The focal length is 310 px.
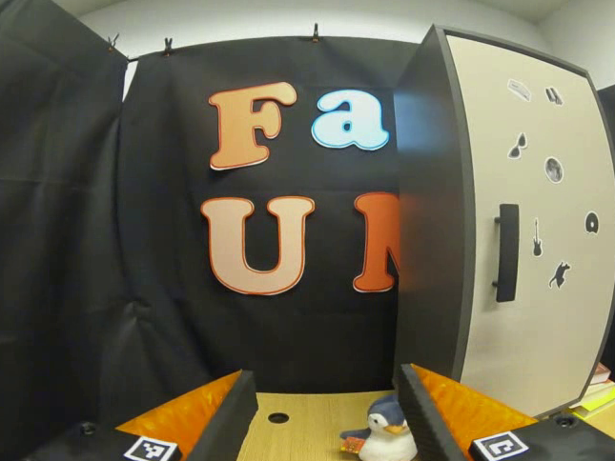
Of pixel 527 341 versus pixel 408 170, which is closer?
pixel 527 341

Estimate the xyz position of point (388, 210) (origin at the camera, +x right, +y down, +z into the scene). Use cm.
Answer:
(22.7, -6.6, 84.5)

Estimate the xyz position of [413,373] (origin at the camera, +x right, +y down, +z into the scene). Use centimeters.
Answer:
(5.2, 8.2, 13.2)

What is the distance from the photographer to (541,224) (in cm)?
37.3

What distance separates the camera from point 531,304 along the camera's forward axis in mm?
375

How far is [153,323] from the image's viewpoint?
2.735 ft

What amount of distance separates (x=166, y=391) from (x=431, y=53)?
1230 millimetres

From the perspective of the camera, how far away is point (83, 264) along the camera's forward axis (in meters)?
0.661

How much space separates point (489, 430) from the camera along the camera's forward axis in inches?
2.75

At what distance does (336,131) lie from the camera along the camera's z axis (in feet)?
2.934

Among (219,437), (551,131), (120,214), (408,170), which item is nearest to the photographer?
(219,437)

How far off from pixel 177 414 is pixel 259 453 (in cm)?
67.3

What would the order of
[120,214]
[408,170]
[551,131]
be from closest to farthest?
[551,131]
[408,170]
[120,214]

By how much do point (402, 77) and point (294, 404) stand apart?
1052 mm

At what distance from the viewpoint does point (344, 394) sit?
0.843 meters

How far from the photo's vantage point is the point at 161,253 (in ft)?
2.842

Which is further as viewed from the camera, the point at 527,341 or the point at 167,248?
the point at 167,248

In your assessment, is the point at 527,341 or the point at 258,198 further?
the point at 258,198

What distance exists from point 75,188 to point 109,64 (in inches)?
20.91

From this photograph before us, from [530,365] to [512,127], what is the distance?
0.456 meters

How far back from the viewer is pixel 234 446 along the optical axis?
97mm

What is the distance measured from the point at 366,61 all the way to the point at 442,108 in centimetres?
66.3

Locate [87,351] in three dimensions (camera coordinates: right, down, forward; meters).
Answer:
(-0.592, 0.355, 0.596)
